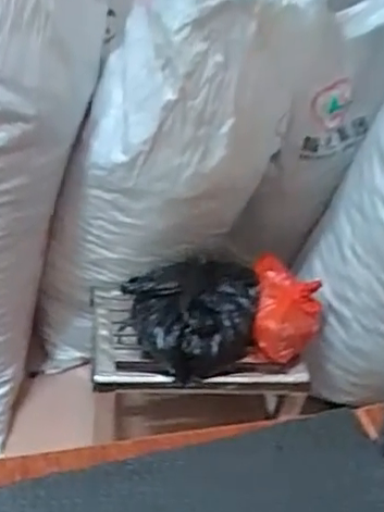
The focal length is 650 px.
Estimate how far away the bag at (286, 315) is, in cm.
90.7
